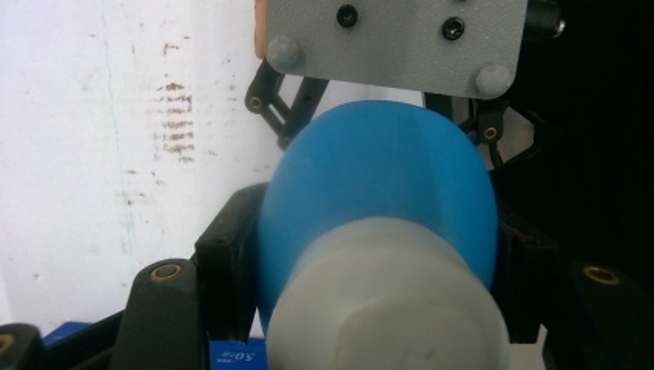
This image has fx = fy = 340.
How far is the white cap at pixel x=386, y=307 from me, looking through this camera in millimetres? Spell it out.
forty-eight millimetres

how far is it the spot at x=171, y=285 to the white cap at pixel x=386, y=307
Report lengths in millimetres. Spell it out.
forty-two millimetres

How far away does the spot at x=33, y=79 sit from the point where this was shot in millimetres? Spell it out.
three hundred six millimetres

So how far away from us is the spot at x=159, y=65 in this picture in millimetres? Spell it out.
two hundred ninety-three millimetres

